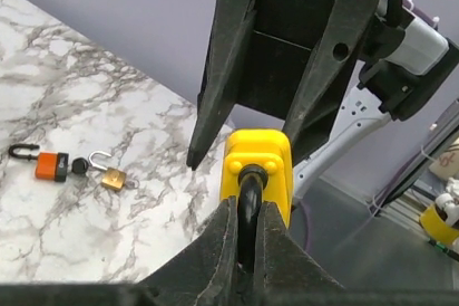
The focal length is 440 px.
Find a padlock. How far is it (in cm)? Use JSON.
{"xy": [52, 164], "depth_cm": 64.9}
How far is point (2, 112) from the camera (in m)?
0.694
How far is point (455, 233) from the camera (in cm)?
99.0
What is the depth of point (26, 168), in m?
0.647
